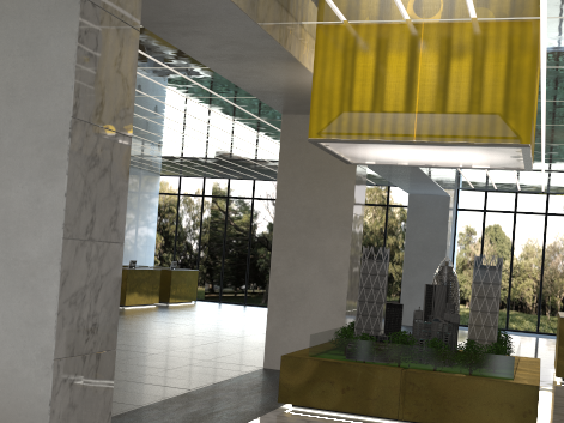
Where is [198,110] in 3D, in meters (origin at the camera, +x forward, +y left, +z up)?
(26.13, 2.13, 2.55)

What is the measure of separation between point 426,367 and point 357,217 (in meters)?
6.58

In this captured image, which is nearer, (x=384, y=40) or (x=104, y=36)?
(x=104, y=36)

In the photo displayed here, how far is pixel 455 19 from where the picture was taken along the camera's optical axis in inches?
609

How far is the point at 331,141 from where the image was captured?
15819 millimetres

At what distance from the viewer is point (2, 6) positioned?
8.46 metres

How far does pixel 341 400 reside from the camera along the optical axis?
1589 cm

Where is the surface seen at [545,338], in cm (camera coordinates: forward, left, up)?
(4304, -1001, -502)

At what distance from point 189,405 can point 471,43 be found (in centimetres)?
664

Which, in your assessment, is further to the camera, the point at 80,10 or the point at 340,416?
the point at 340,416

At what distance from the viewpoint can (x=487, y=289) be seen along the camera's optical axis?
1804 cm

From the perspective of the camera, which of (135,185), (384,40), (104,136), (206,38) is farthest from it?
(135,185)

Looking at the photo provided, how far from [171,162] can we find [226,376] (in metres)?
23.1

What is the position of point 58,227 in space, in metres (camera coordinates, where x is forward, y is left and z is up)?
(8.23, 1.82, -0.12)

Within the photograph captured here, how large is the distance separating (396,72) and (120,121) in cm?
719

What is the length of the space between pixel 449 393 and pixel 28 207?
8922 mm

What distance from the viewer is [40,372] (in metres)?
8.19

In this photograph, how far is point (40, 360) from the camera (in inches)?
323

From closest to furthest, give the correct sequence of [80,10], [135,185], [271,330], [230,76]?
[80,10]
[230,76]
[271,330]
[135,185]

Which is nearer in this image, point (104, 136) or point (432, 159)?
point (104, 136)

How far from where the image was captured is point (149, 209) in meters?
48.3

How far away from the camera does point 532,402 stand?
15.3 meters

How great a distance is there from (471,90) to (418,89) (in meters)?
0.71
